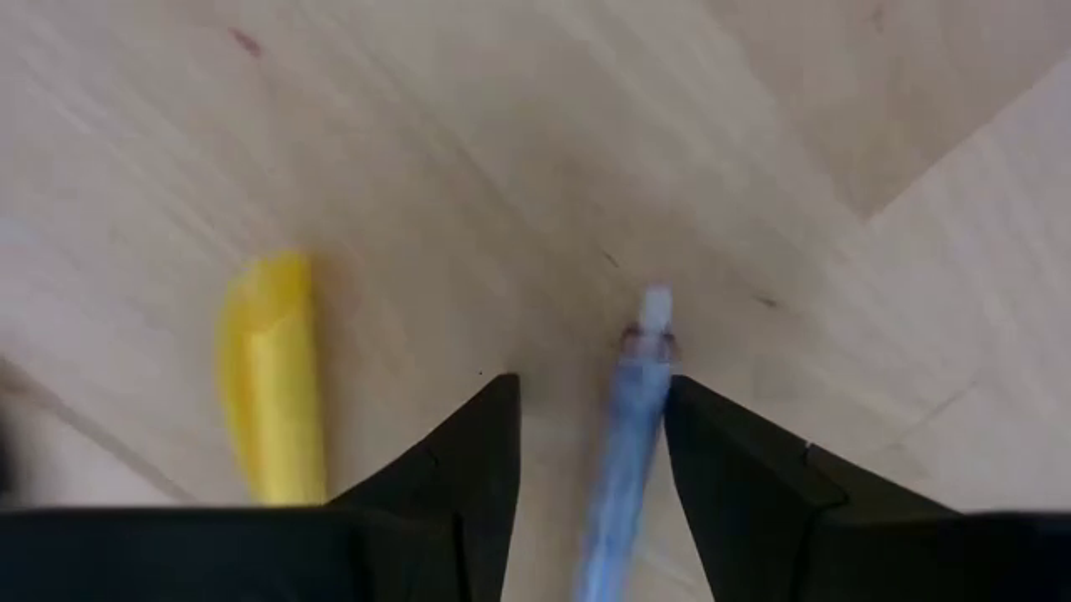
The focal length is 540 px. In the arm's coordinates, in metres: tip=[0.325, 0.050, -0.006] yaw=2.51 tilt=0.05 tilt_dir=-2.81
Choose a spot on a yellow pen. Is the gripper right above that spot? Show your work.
Yellow pen: pixel (271, 402)
Spot straight below the gripper: (589, 387)
Gap right in the image ≈ -0.061 m
Gap up in the image ≈ 0.001 m
Image right, in the arm's axes = (cos(yaw), sin(yaw)) = (cos(2.51), sin(2.51)) = (-0.807, 0.590)
Image up, in the arm's axes = (-sin(yaw), cos(yaw)) = (-0.590, -0.807)
Move = gap right × image right + gap up × image up = -0.061 × (-0.807, 0.590) + 0.001 × (-0.590, -0.807) = (0.049, -0.037) m
Goal = tip + move = (0.325, 0.050) + (0.049, -0.037) = (0.374, 0.013) m
Distance to move = √(0.049² + (-0.037)²) = 0.061 m
Lined up (within 0.02 m)? 0.061 ≥ 0.02, so no
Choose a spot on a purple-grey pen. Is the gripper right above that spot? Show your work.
Purple-grey pen: pixel (628, 438)
Spot straight below the gripper: (589, 387)
Gap right in the image ≈ 0.008 m
Gap up in the image ≈ -0.009 m
Image right, in the arm's axes = (cos(yaw), sin(yaw)) = (cos(2.51), sin(2.51)) = (-0.807, 0.590)
Image up, in the arm's axes = (-sin(yaw), cos(yaw)) = (-0.590, -0.807)
Move = gap right × image right + gap up × image up = 0.008 × (-0.807, 0.590) + (-0.009) × (-0.590, -0.807) = (-0.001, 0.012) m
Goal = tip + move = (0.325, 0.050) + (-0.001, 0.012) = (0.324, 0.062) m
Distance to move = √((-0.001)² + 0.012²) = 0.012 m
Lined up (within 0.02 m)? 0.012 < 0.02, so yes
